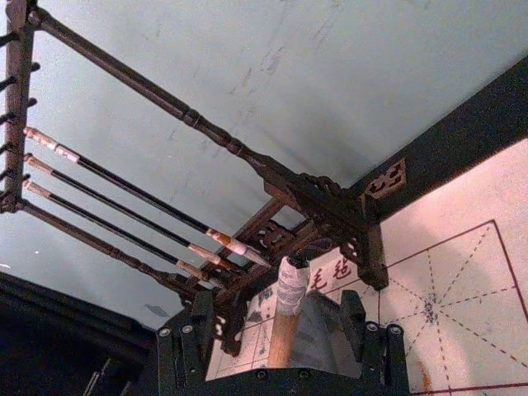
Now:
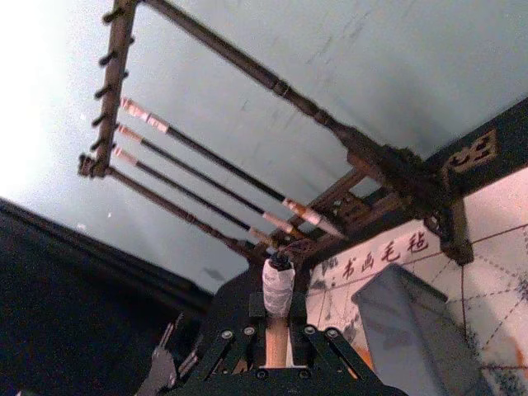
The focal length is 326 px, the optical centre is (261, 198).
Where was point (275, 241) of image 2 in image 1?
[204, 273]
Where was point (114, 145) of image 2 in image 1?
[26, 177]
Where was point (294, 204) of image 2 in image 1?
[219, 234]
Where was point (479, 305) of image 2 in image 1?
hidden
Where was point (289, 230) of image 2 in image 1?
[216, 262]
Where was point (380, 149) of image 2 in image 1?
[296, 177]
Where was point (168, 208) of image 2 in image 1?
[90, 243]
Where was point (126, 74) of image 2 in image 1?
[32, 103]
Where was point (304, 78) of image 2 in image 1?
[229, 109]
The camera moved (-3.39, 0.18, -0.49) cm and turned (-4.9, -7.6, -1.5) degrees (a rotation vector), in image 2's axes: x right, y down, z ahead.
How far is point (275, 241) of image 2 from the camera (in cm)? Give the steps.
In image 1: (204, 273)
Lens distortion: small
Corrected for the turn = (204, 273) rotated by (4.9, 7.6, 1.5) degrees = (247, 242)
Shift in x = 247 − 275 = -28 px
Pixels from centre = 247 − 261 = -14 px
Depth = (focal length × move right − pixels from centre × move ahead) / shift = (326 × (-3.39) − (-14) × (-0.49)) / (-28) = (-1105.14 − 6.86) / (-28) = -1112 / (-28) = 39.7 cm
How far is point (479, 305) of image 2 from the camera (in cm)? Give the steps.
In image 1: hidden, so can't triangulate
Depth by eye ≈ 23.5 cm
